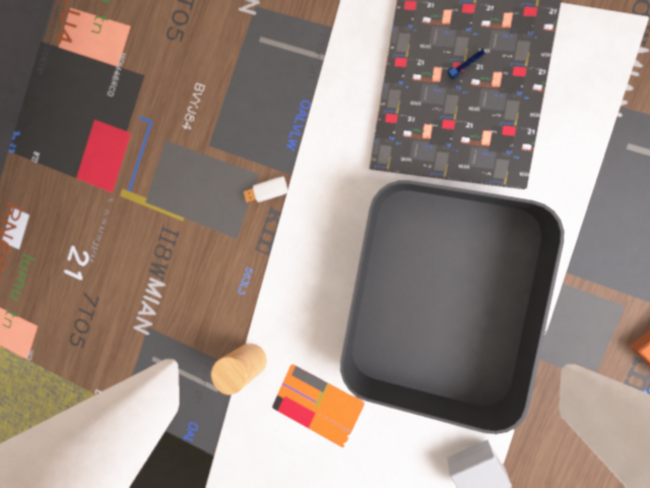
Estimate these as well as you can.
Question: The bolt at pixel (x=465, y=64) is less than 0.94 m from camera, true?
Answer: yes

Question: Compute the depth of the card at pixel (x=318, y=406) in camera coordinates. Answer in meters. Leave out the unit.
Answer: 0.445

